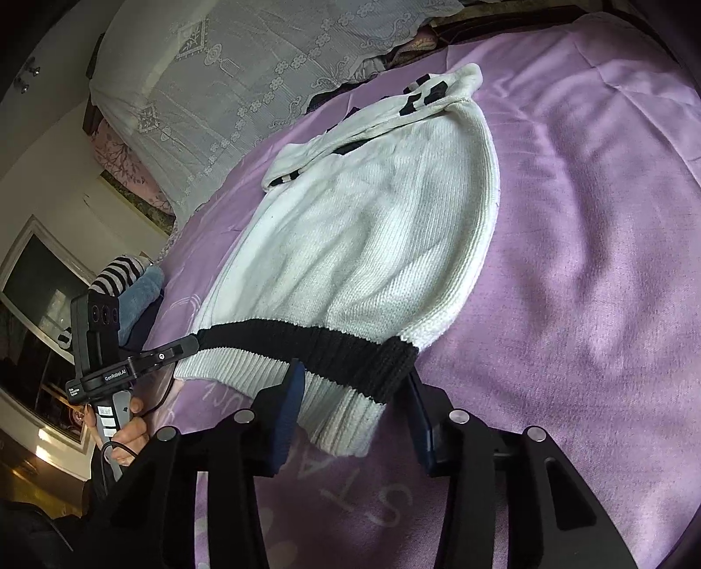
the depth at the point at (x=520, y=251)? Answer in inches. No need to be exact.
4 in, roughly.
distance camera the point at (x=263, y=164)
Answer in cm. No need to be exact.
Around 59 cm.
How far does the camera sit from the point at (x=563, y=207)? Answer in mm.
105 mm, roughly.
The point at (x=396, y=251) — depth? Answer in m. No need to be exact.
It's 0.16 m away.
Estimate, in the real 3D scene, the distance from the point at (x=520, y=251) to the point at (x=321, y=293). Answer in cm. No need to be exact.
Around 12 cm.
